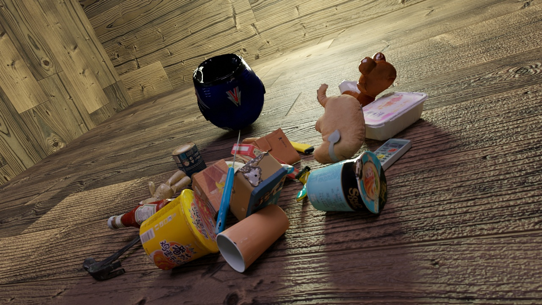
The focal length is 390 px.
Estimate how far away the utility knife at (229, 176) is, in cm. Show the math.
Opposite edges: (239, 130), (218, 233)
Physical size across the view ≈ 22.1 cm
Size in the image = √((239 - 218)² + (233 - 130)²) = 105 px
Distance = focal length · physical size / size in the image = 390 · 22.1 / 105 = 82.1 cm
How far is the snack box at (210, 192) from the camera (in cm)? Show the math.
Opposite edges: (224, 161), (211, 215)
Physical size across the view ≈ 12.6 cm
Size in the image = √((224 - 211)² + (215 - 161)²) = 56 px
Distance = focal length · physical size / size in the image = 390 · 12.6 / 56 = 87.8 cm
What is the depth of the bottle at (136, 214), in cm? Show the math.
Opposite edges: (108, 227), (173, 199)
Physical size across the view ≈ 16.6 cm
Size in the image = √((173 - 108)² + (227 - 199)²) = 71 px
Distance = focal length · physical size / size in the image = 390 · 16.6 / 71 = 91.2 cm
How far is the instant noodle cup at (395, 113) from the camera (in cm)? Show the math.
Opposite edges: (365, 133), (427, 96)
Physical size across the view ≈ 18.0 cm
Size in the image = √((427 - 365)² + (133 - 96)²) = 72 px
Distance = focal length · physical size / size in the image = 390 · 18.0 / 72 = 97.5 cm
